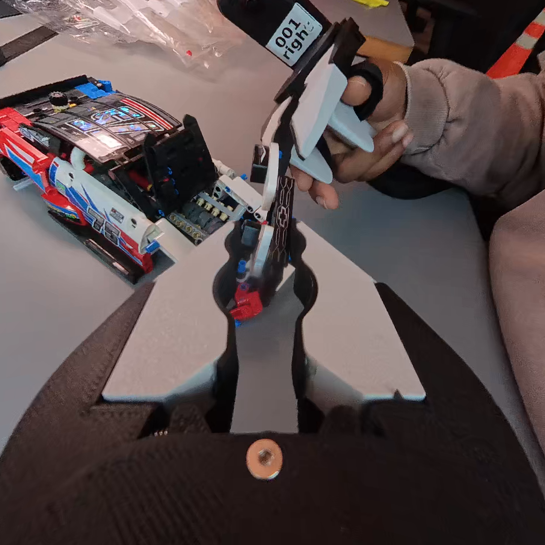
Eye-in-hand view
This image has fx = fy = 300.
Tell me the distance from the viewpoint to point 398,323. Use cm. Around 8.3 centimetres.
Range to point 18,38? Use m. Somewhere near 0.378 metres.
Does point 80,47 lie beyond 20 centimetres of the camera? Yes
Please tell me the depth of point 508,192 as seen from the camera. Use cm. Point 508,192 sits about 33.7 centimetres away.
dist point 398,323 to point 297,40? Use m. Just about 0.261 metres.
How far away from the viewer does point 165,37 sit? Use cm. That's 38.9 centimetres.
